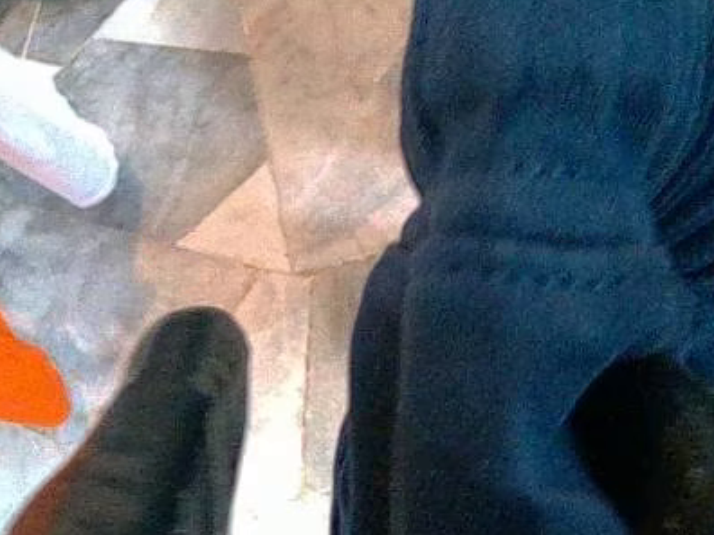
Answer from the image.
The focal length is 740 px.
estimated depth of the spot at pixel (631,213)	3.2 in
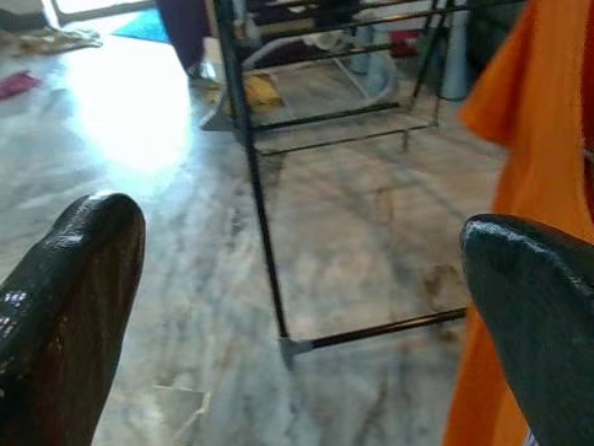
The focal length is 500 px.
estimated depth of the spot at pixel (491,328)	3.7 in
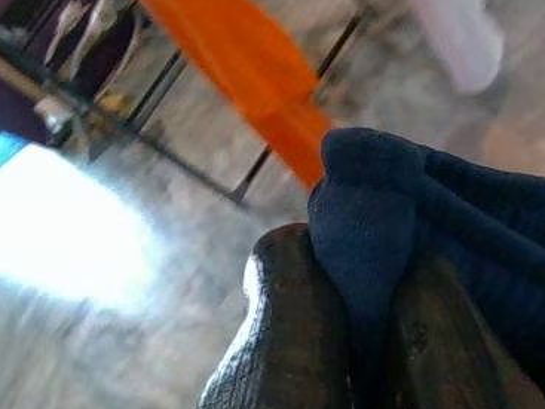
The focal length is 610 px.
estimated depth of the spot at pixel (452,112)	42.9 in
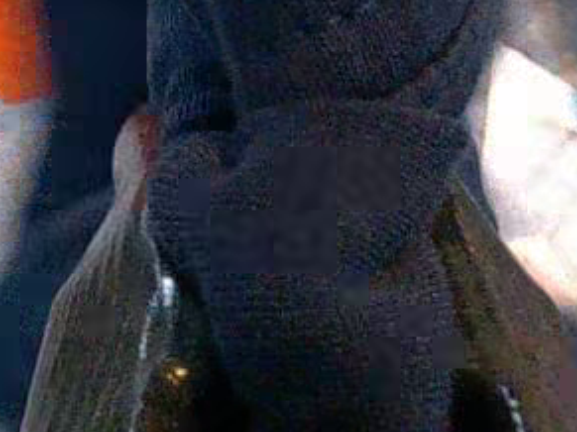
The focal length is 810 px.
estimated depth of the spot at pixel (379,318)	2.4 in
